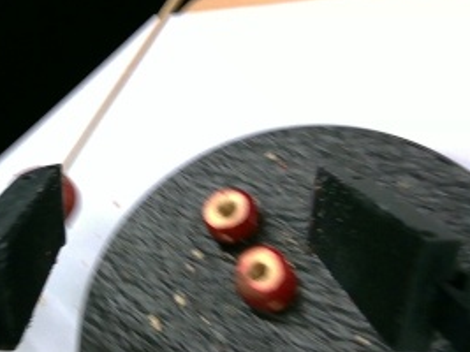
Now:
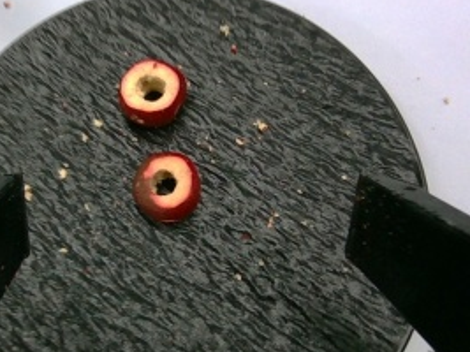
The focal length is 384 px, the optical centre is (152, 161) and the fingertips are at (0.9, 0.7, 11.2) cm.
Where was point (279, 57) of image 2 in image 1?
[321, 158]
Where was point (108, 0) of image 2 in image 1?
[181, 170]
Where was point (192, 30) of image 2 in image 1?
[247, 166]
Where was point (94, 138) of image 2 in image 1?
[198, 266]
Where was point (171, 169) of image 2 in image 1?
[261, 258]
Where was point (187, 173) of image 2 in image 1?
[276, 259]
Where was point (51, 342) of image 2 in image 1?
out of view
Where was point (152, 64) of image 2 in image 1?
[221, 192]
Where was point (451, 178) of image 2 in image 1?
out of view
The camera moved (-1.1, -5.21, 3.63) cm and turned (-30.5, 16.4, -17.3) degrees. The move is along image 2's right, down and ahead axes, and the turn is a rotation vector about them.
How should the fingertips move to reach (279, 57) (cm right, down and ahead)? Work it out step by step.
In image 1: (321, 158)
Lens distortion: small
With the camera's turn undone = (321, 158) rotated by (30.5, -16.4, 17.3) degrees = (238, -17)
Disparity in y = -17 - 57 = -74 px
Pixels from centre = -17 - 161 = -178 px
Depth = (focal length × move down - pixels from centre × move ahead) / disparity = (384 × (-5.21) - (-178) × 3.63) / (-74) = (-2000.64 - (-646.14)) / (-74) = -1354.5 / (-74) = 18.3 cm
Right of the camera = (x - centre x) × depth / focal length = (279 - 152) × 18.3 / 384 = 6.1 cm
Down from the camera = (y - centre y) × depth / focal length = (57 - 161) × 18.3 / 384 = -5.0 cm
Offset = (right, down, depth) - fingertips = (6.1, -5.0, 18.3) - (0.9, 0.7, 11.2) = (5.2, -5.7, 7.1) cm
Between the fingers? no
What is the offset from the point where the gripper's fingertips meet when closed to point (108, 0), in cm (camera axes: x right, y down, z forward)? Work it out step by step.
In image 1: (181, 170)
Lens distortion: small
With the camera's turn undone = (181, 170) rotated by (30.5, -16.4, 17.3) degrees = (95, -62)
Disparity in y = -62 - 0 = -62 px
Pixels from centre = -62 - 161 = -223 px
Depth = (focal length × move down - pixels from centre × move ahead) / disparity = (384 × (-5.21) - (-223) × 3.63) / (-62) = (-2000.64 - (-809.49)) / (-62) = -1191.15 / (-62) = 19.2 cm
Right of the camera = (x - centre x) × depth / focal length = (108 - 152) × 19.2 / 384 = -2.2 cm
Down from the camera = (y - centre y) × depth / focal length = (0 - 161) × 19.2 / 384 = -8.0 cm
Offset = (right, down, depth) - fingertips = (-2.2, -8.0, 19.2) - (0.9, 0.7, 11.2) = (-3.1, -8.7, 8.0) cm
Between the fingers? no
